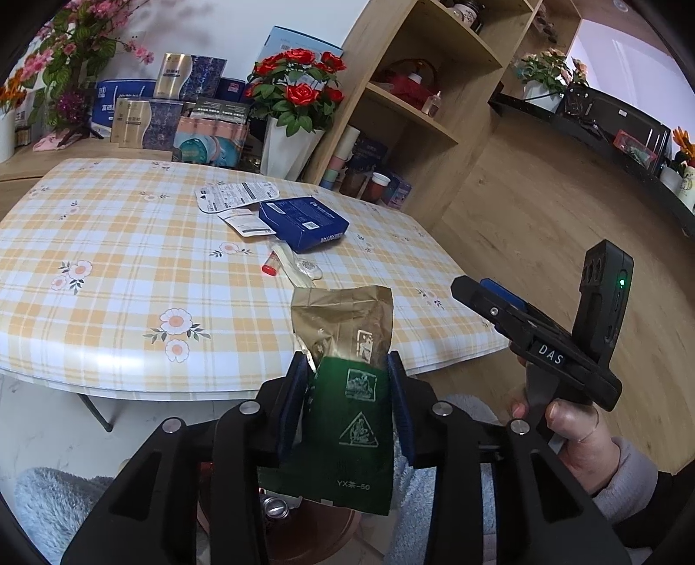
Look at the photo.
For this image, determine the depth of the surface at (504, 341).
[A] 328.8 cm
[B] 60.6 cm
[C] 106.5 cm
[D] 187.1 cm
[B]
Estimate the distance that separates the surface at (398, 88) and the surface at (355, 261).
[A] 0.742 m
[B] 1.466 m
[A]
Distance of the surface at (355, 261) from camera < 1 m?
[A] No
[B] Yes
[B]
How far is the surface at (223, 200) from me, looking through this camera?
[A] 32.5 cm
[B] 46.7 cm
[B]
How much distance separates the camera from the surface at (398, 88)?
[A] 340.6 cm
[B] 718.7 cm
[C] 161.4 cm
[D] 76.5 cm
[D]
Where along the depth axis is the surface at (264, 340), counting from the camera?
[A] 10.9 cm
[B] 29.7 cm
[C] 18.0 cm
[B]
